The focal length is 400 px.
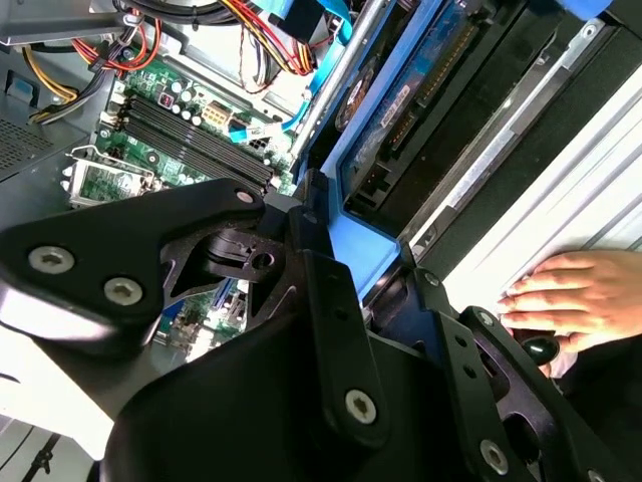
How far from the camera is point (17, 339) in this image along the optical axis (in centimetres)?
6.2

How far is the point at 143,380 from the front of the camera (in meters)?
0.067

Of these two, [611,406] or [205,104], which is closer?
[205,104]

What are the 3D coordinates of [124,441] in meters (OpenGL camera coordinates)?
(-0.026, -0.027, -0.052)

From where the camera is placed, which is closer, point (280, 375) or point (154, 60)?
point (280, 375)

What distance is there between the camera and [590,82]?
0.533 ft

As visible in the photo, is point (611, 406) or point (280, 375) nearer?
point (280, 375)

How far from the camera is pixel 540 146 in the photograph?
6.95 inches

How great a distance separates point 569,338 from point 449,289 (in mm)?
128

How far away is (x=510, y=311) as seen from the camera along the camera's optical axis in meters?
0.417

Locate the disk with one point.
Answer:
(401,95)

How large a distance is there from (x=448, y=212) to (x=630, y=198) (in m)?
0.287

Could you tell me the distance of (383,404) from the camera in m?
0.068

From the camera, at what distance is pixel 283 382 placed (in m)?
0.071

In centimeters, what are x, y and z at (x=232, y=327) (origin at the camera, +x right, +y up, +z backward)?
(-10.0, -10.1, -45.2)

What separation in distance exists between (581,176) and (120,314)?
1.353 feet

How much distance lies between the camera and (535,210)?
0.383 meters

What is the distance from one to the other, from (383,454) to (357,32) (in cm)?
17.4
